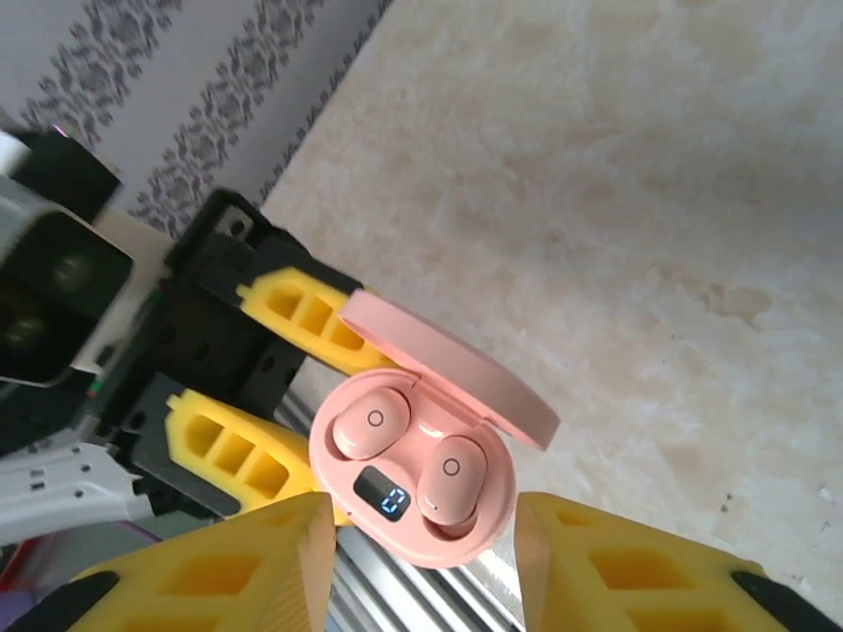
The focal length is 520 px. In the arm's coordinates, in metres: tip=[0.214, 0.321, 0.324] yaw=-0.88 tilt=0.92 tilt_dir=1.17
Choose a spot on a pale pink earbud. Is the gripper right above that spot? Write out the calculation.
Pale pink earbud: pixel (376, 420)
Spot straight below the gripper: (502, 513)
Gap right in the image ≈ -0.028 m
Gap up in the image ≈ 0.022 m
Image right, in the arm's axes = (cos(yaw), sin(yaw)) = (cos(-0.88), sin(-0.88)) = (0.637, -0.771)
Image up, in the arm's axes = (-sin(yaw), cos(yaw)) = (0.771, 0.637)
Move = gap right × image right + gap up × image up = -0.028 × (0.637, -0.771) + 0.022 × (0.771, 0.637) = (-0.001, 0.036) m
Goal = tip + move = (0.214, 0.321) + (-0.001, 0.036) = (0.213, 0.357) m
Length of the move = √((-0.001)² + 0.036²) = 0.036 m
Lined up (within 0.02 m)? 0.036 ≥ 0.02, so no
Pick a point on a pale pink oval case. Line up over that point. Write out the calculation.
Pale pink oval case: pixel (408, 494)
Spot straight below the gripper: (502, 513)
Gap right in the image ≈ -0.022 m
Gap up in the image ≈ 0.005 m
Image right, in the arm's axes = (cos(yaw), sin(yaw)) = (cos(-0.88), sin(-0.88)) = (0.637, -0.771)
Image up, in the arm's axes = (-sin(yaw), cos(yaw)) = (0.771, 0.637)
Move = gap right × image right + gap up × image up = -0.022 × (0.637, -0.771) + 0.005 × (0.771, 0.637) = (-0.010, 0.020) m
Goal = tip + move = (0.214, 0.321) + (-0.010, 0.020) = (0.204, 0.341) m
Length of the move = √((-0.010)² + 0.020²) = 0.022 m
Lined up before moving (within 0.02 m)? 0.022 ≥ 0.02, so no
